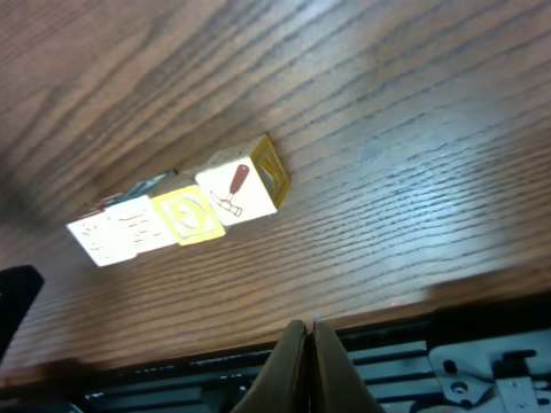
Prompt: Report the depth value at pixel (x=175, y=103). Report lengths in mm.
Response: 191 mm

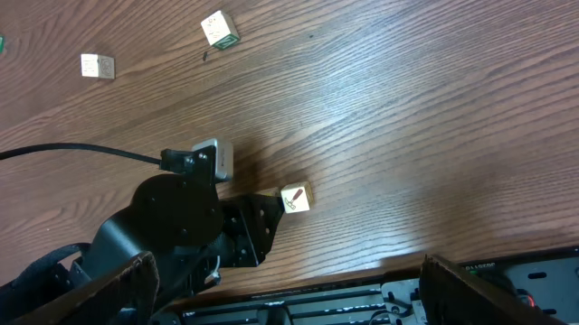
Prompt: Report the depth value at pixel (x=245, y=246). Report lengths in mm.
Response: 276 mm

